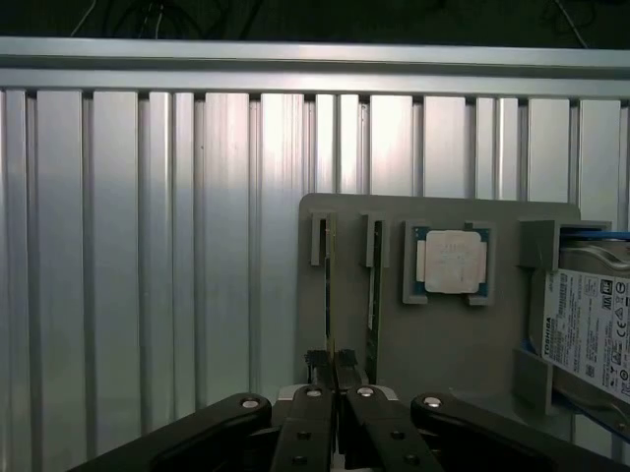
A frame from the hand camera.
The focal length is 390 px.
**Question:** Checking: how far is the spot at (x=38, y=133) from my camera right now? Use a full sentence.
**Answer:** Along the camera's viewing axis, the spot at (x=38, y=133) is 27.6 cm out.

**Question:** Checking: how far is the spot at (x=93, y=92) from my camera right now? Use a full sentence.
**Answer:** Along the camera's viewing axis, the spot at (x=93, y=92) is 27.9 cm out.

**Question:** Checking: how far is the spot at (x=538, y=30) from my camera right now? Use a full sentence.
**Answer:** Along the camera's viewing axis, the spot at (x=538, y=30) is 114.3 cm out.

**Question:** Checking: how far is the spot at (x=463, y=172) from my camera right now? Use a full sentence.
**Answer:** Along the camera's viewing axis, the spot at (x=463, y=172) is 28.6 cm out.

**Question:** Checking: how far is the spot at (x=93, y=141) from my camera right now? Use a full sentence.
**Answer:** Along the camera's viewing axis, the spot at (x=93, y=141) is 27.9 cm out.

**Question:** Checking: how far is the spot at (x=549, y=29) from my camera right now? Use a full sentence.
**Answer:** Along the camera's viewing axis, the spot at (x=549, y=29) is 114.4 cm out.

